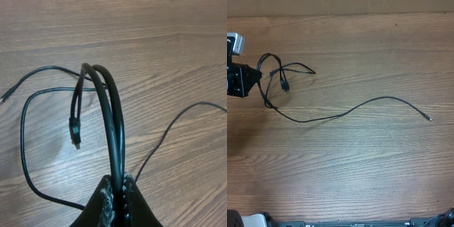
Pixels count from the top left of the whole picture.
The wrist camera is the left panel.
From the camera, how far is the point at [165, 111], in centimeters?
Estimated at 45.2 centimeters.
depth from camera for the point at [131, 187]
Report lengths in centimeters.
Looks like 7.9 centimeters.
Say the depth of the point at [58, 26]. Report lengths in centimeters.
Looks like 41.5 centimeters.
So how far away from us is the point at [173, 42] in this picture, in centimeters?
I'd estimate 51.8 centimeters.
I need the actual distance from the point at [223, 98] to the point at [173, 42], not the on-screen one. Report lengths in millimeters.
They're about 199 millimeters apart.
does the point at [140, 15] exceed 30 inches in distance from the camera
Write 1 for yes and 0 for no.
0
